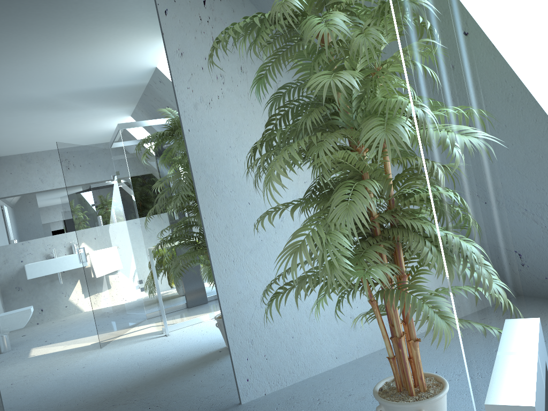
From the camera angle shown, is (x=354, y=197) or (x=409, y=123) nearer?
(x=409, y=123)

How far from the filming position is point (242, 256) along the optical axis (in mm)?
2685

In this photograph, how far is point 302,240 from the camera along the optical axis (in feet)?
4.99

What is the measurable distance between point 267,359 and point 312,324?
344 millimetres

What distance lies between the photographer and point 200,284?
8.51ft

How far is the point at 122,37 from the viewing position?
252 centimetres

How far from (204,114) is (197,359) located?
1.35 metres

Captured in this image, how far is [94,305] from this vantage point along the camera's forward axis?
2.37m

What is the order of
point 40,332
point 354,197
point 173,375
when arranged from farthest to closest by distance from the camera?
1. point 173,375
2. point 40,332
3. point 354,197

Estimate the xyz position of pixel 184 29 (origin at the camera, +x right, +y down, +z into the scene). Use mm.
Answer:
(-500, -983, 2646)

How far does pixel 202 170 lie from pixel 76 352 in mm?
1116

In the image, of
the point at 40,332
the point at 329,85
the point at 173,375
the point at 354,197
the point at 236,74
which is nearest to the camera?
the point at 354,197

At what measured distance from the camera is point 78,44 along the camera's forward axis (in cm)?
243

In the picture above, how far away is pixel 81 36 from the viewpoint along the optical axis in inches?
96.0

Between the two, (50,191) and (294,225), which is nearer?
(50,191)

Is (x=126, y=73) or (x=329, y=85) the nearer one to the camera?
(x=329, y=85)

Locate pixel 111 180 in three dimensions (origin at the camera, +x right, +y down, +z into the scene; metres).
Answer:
(-0.84, -0.13, 2.45)

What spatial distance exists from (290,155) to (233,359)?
56.8 inches

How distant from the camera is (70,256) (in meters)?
2.34

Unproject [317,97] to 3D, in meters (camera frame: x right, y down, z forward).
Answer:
(0.17, -0.42, 1.84)

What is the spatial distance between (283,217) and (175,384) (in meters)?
1.09

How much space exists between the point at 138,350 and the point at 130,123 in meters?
1.18

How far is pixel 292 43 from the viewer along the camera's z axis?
2880 millimetres
